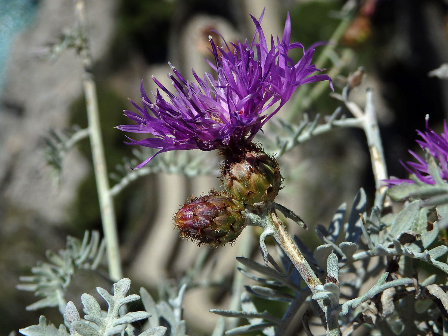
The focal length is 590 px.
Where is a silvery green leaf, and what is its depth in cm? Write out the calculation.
Location: (62, 270)
Edges: (28, 306), (98, 236)
Size in the image = √((98 - 28)² + (306 - 236)²) = 99 px
True size ≈ 2.5 cm
Distance from the camera = focal length · true size / size in the image = 590 · 2.5 / 99 = 14.9 cm
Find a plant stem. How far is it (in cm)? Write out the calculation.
Location: (375, 150)
Edges: (367, 89), (382, 208)
Size in the image = √((382 - 367)² + (208 - 89)²) = 120 px
True size ≈ 2.8 cm
Distance from the camera = focal length · true size / size in the image = 590 · 2.8 / 120 = 13.8 cm
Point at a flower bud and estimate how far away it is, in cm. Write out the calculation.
Location: (211, 219)
Edges: (175, 221), (245, 217)
Size in the image = √((245 - 175)² + (221 - 217)²) = 70 px
True size ≈ 1.4 cm
Distance from the camera = focal length · true size / size in the image = 590 · 1.4 / 70 = 11.8 cm
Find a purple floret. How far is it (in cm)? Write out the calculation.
Location: (223, 96)
Edges: (130, 142), (313, 53)
Size in the image = √((313 - 130)² + (142 - 53)²) = 203 px
True size ≈ 4.0 cm
Distance from the camera = focal length · true size / size in the image = 590 · 4.0 / 203 = 11.6 cm
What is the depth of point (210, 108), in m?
0.12
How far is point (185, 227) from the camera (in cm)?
11.5
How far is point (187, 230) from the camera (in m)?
0.12
